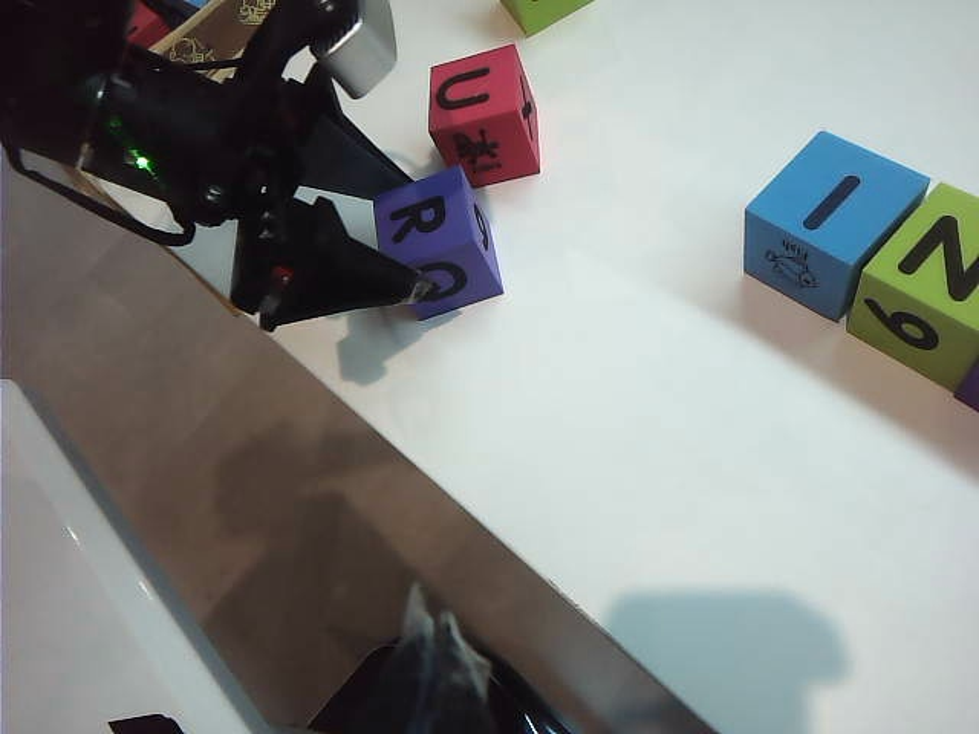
> How far ahead of the fingertips, in the direction they point, is the red block near column 481, row 100 in centimetres?
Close to 33.2 cm.
> What left-right shift would put the TCP in line with the lime green block near column 915, row 305 in centimetres?
It comes to 16.2 cm right.
> What is the depth gap between the gripper fingertips and the lime green block near column 915, row 305, along the approach direction only in centimetres?
The lime green block near column 915, row 305 is 17.7 cm ahead.
> How far up or down in the gripper frame must the TCP shift to be aligned with the red block near column 481, row 100 in centimetres?
Around 0.7 cm up, I think.
